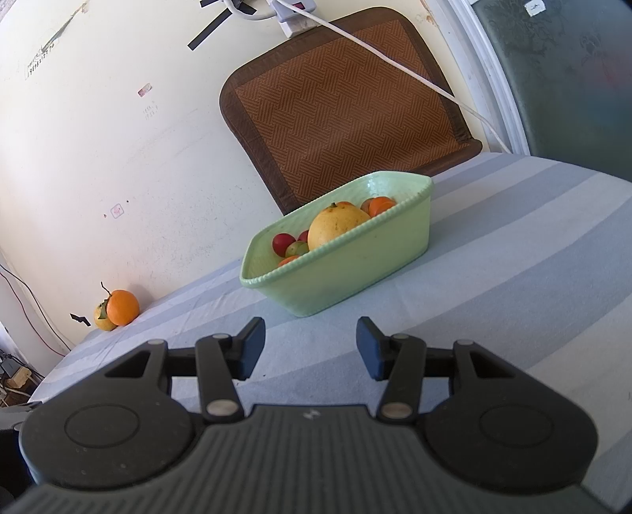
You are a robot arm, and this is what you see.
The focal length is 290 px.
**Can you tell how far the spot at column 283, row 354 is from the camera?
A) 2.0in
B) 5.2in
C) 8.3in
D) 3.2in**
C) 8.3in

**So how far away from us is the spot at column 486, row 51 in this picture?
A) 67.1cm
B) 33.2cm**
B) 33.2cm

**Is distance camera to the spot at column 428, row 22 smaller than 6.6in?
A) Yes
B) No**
B) No

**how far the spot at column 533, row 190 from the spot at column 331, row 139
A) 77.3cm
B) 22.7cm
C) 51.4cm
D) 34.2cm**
D) 34.2cm

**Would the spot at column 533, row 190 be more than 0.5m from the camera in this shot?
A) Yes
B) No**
B) No

